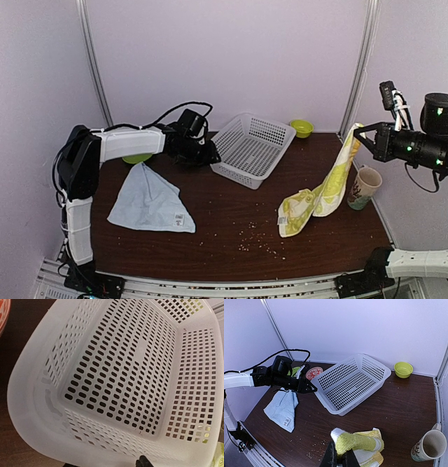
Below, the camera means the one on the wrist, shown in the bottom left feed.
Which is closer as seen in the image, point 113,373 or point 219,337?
point 113,373

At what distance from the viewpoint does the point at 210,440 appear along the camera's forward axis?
0.573 feet

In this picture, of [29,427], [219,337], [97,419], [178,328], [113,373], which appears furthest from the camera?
[178,328]

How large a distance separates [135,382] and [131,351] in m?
0.053

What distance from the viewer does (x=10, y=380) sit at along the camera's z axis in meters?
0.065

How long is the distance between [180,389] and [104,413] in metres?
0.156

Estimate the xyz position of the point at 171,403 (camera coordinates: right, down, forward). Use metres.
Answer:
(0.113, 0.037, 0.253)

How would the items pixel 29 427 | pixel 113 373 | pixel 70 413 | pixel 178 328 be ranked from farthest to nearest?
pixel 178 328, pixel 113 373, pixel 70 413, pixel 29 427

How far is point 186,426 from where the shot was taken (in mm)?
214

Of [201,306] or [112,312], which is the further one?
[201,306]

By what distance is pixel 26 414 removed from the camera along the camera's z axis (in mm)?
66

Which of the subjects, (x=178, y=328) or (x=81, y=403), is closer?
(x=81, y=403)

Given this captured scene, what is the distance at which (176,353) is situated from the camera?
0.297 meters

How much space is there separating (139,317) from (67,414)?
21.9 cm

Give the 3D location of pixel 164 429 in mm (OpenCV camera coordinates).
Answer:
(95, 82, 237)

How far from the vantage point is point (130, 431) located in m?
0.211

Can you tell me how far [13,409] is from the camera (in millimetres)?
63

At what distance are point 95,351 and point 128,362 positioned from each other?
57mm

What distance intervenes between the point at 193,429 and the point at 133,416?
0.345 feet

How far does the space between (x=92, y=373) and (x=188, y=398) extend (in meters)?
0.174

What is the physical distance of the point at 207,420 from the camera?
0.633 feet

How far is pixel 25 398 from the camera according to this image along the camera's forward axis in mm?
67

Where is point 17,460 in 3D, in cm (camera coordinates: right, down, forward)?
(-11.8, 9.6, 13.4)
